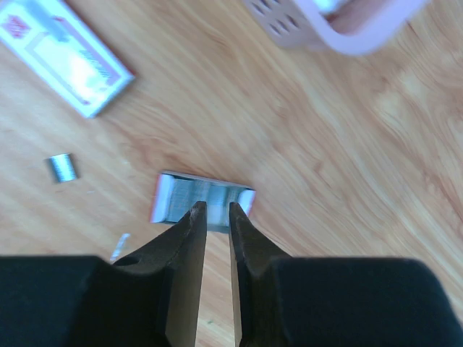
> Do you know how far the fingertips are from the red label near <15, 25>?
Approximately 148 mm.
